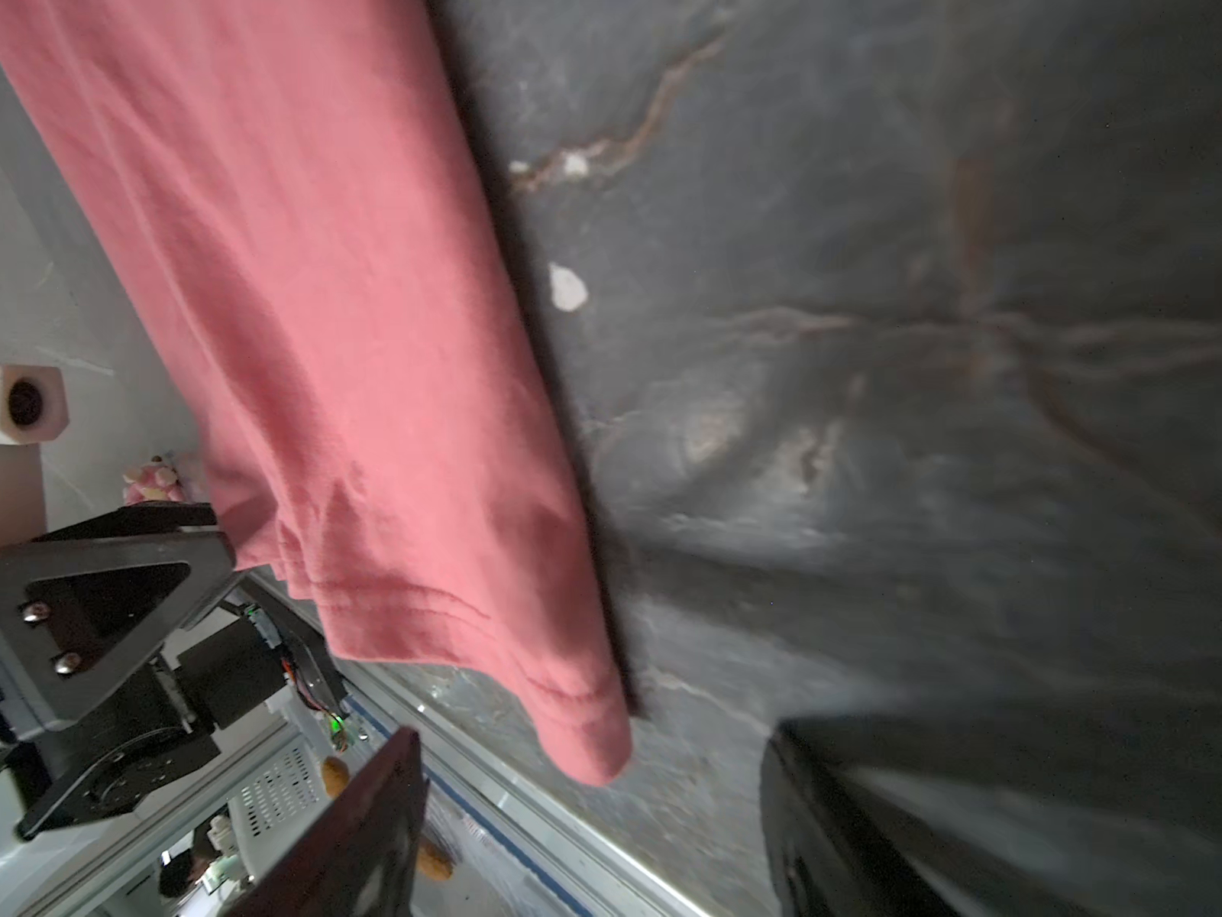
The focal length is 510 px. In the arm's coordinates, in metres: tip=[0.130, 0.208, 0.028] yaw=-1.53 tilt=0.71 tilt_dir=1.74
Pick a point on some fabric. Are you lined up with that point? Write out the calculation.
Fabric: pixel (253, 135)
Going straight down, the gripper lands at: (659, 669)
Gap right in the image ≈ -0.090 m
Gap up in the image ≈ 0.091 m
Image right, in the arm's axes = (cos(yaw), sin(yaw)) = (cos(-1.53), sin(-1.53)) = (0.041, -0.999)
Image up, in the arm's axes = (-sin(yaw), cos(yaw)) = (0.999, 0.041)
Move = gap right * image right + gap up * image up = -0.090 * (0.041, -0.999) + 0.091 * (0.999, 0.041) = (0.087, 0.094) m
Goal = tip + move = (0.130, 0.208) + (0.087, 0.094) = (0.217, 0.302) m
Distance to move = sqrt(0.087^2 + 0.094^2) = 0.128 m
Lined up (within 0.02 m)? 0.128 >= 0.02, so no
